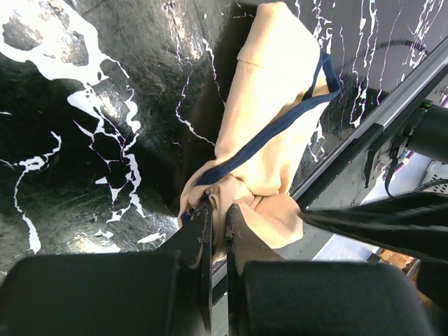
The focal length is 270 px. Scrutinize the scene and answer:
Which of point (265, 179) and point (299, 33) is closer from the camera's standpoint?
point (299, 33)

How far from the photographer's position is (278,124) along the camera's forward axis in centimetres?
14.9

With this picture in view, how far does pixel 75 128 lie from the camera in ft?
0.32

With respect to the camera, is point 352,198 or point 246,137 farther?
point 352,198

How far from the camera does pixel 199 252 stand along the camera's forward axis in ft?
0.26

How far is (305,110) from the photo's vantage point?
161mm

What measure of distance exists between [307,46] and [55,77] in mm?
118

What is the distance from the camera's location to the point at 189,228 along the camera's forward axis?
0.327 ft

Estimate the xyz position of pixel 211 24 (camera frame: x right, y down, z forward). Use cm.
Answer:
(-0.5, -6.1, 11.2)

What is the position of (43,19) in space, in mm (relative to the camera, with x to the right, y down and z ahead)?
(-52, -43, 77)

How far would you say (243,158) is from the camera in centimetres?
13.9

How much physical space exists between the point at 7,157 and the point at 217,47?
0.09m

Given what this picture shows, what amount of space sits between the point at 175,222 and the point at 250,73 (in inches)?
3.46

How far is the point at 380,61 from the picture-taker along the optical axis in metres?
0.23

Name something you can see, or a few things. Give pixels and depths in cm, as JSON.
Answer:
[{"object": "beige underwear", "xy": [270, 77], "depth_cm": 13.1}]

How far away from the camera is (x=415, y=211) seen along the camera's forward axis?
143mm

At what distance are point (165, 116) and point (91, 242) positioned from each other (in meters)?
0.07

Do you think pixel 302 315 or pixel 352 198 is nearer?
pixel 302 315
